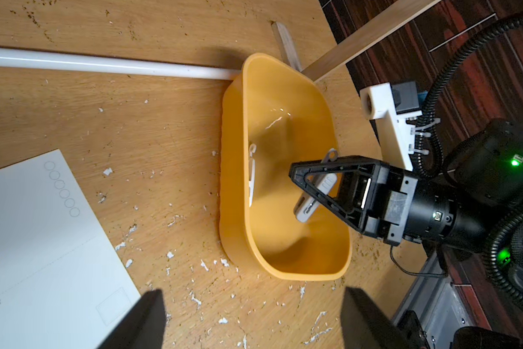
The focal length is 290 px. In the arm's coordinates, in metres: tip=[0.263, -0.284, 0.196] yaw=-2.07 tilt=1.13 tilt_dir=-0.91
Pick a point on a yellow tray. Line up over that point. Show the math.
Yellow tray: at (276, 110)
Going straight down, the gripper lands at: (94, 310)
Error right in the picture ≈ 0.190 m
Error up in the picture ≈ 0.244 m
Picture right, in the arm's axes = (cos(yaw), sin(yaw)) = (cos(-2.07), sin(-2.07)) = (-0.479, -0.878)
Picture up, in the arm's axes = (-sin(yaw), cos(yaw)) = (0.878, -0.479)
Move = error right × picture right + error up × picture up = 0.190 × (-0.479, -0.878) + 0.244 × (0.878, -0.479) = (0.123, -0.284) m
New position = tip + move = (0.263, -0.284) + (0.123, -0.284) = (0.386, -0.568) m
Length of the move = √(0.123² + (-0.284)²) = 0.309 m
Already lined up (within 0.02 m)? 0.309 ≥ 0.02, so no
